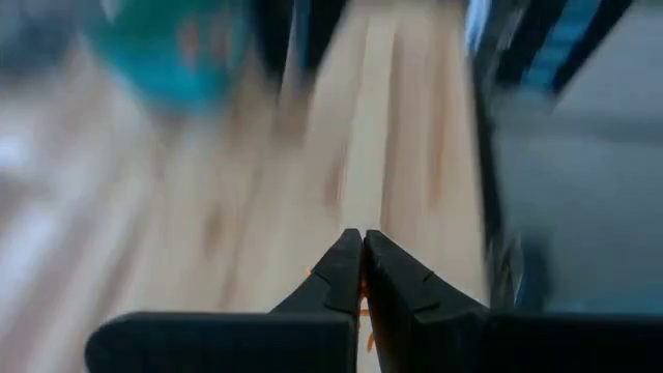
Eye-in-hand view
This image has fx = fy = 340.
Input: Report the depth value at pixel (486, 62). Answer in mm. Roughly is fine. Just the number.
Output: 398
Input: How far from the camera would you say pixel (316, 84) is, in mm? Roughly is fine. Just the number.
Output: 386
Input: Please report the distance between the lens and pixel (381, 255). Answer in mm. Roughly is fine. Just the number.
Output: 85
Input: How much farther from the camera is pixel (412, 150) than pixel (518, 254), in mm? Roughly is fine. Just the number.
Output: 101
